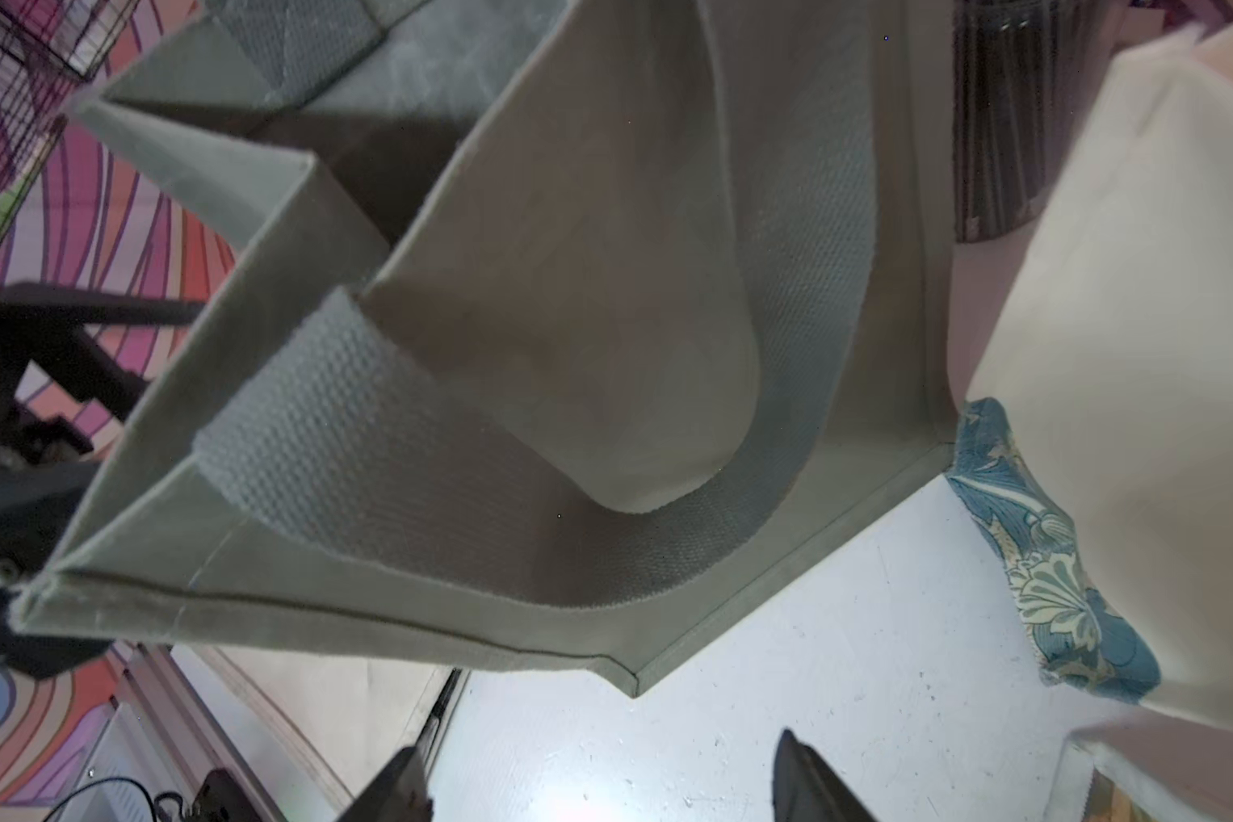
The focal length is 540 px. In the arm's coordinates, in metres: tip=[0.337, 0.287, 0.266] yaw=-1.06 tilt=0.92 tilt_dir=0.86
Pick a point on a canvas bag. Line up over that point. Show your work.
Canvas bag: pixel (1186, 496)
Where the gripper would land: (794, 727)
Gap right in the picture: about 0.123 m
Gap up in the picture: about 0.057 m
Picture right, in the arm's axes = (cos(yaw), sin(yaw)) = (cos(-1.06), sin(-1.06)) = (0.489, -0.872)
Picture up, in the arm's axes = (-sin(yaw), cos(yaw)) = (0.872, 0.489)
Move = gap right * picture right + gap up * picture up = 0.123 * (0.489, -0.872) + 0.057 * (0.872, 0.489) = (0.110, -0.079) m
Goal = tip + move = (0.337, 0.287) + (0.110, -0.079) = (0.447, 0.208) m
Distance to move = sqrt(0.110^2 + (-0.079)^2) = 0.135 m
Lined up to begin with (within 0.02 m)? 0.135 >= 0.02, so no
